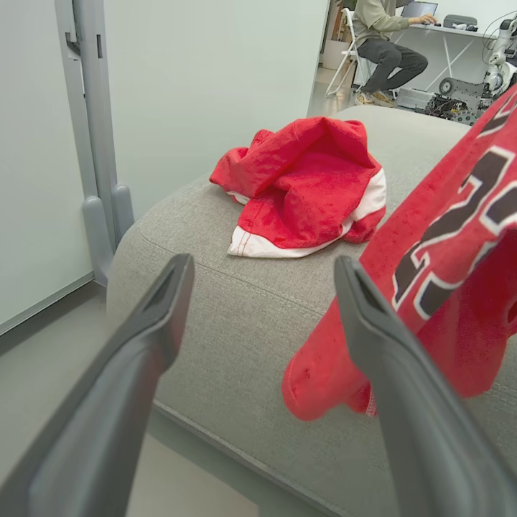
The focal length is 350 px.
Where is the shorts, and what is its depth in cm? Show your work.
Location: (306, 187)
Endpoints: (284, 127), (315, 250)
Apparent span = sqrt((315 - 284)^2 + (250 - 127)^2) = 127 px
Real span: about 12.3 cm
Distance = focal length * real span / apparent span = 350 * 12.3 / 127 = 33.9 cm
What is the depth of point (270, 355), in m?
0.322
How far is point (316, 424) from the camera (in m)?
0.318
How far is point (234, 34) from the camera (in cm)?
83.7
